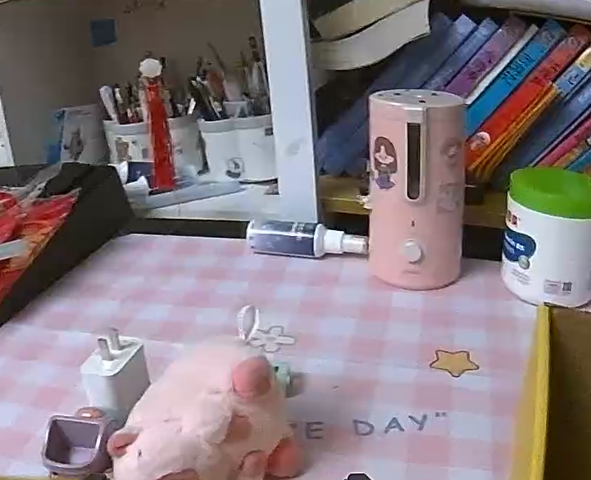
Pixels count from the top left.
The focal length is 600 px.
distance from camera to the green-lidded jar at pixel (556,241) - 48.2 cm
the white charger at pixel (114,371) z distance from camera - 35.9 cm
the point at (17,215) z distance from camera - 57.6 cm
direct distance the point at (306,25)–the green-lidded jar at pixel (556,241) - 30.1 cm
measured depth of the spray bottle at pixel (294,241) - 61.0 cm
larger camera distance the pink humidifier at pixel (413,191) or the larger pink pig plush at pixel (204,435) - the pink humidifier
range to the point at (97,61) - 96.1 cm
